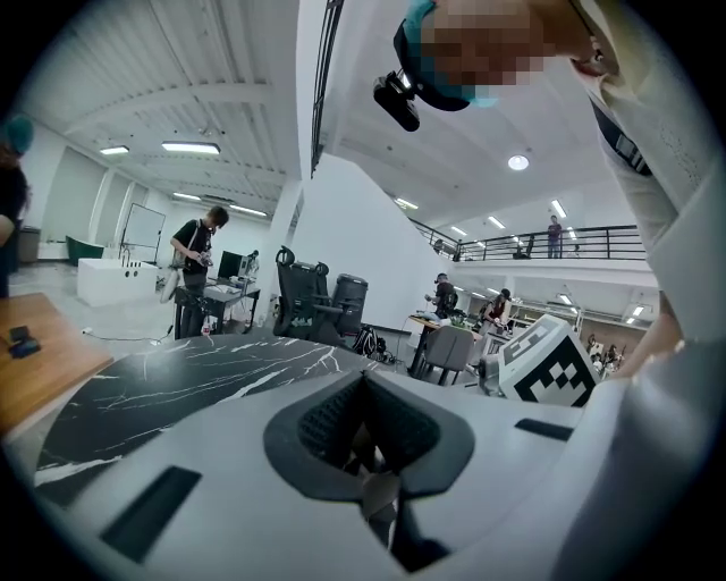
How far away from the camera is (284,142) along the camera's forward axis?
1957 mm

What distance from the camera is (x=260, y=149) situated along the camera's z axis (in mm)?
2161

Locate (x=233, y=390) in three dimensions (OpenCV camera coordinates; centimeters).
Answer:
(-26.2, 20.7, 26.9)

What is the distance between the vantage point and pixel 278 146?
81.54 inches

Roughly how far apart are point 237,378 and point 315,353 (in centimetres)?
29.5

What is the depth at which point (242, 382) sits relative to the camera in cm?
30.2

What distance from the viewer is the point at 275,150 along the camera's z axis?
2.17 meters

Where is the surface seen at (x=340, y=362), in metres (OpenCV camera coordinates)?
(-0.076, 0.254, 0.561)

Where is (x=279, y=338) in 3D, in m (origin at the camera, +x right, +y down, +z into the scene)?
(-0.305, 0.184, 0.582)

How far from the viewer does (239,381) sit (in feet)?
0.99

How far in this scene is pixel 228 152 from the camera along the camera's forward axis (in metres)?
2.27

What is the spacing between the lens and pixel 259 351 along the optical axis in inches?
17.71

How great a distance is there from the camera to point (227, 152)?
2275 mm
